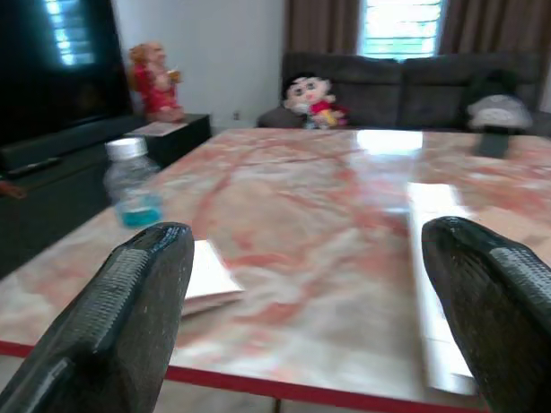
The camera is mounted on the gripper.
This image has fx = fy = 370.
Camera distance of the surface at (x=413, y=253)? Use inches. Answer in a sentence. The range from the camera to the surface at (x=413, y=253) is 16.4 inches.
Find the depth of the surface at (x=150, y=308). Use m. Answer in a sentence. From the lens, the surface at (x=150, y=308) is about 0.069 meters away.
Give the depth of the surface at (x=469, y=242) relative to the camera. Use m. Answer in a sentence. From where the picture was taken, the surface at (x=469, y=242) is about 0.079 meters away.
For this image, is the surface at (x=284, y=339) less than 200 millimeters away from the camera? nope
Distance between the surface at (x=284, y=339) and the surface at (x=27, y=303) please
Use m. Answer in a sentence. The 3D distance between the surface at (x=284, y=339) and the surface at (x=27, y=303) comes to 0.251 meters.
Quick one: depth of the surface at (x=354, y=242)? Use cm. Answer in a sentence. From the lens, the surface at (x=354, y=242) is about 44.1 centimeters away.
